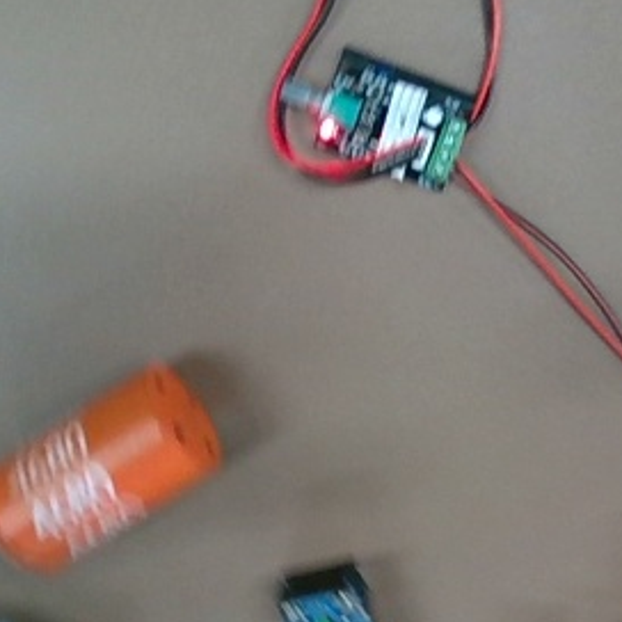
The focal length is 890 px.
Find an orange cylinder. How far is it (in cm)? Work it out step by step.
Location: (138, 444)
Edges: (66, 423), (130, 524)
Apparent span = √((130 − 66)² + (524 − 423)²) = 120 px
Real span ≈ 4.3 cm
Depth = focal length × real span / apparent span = 890 × 4.3 / 120 = 31.9 cm
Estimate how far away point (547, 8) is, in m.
0.303
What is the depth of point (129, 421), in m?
0.314
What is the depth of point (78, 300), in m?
0.335
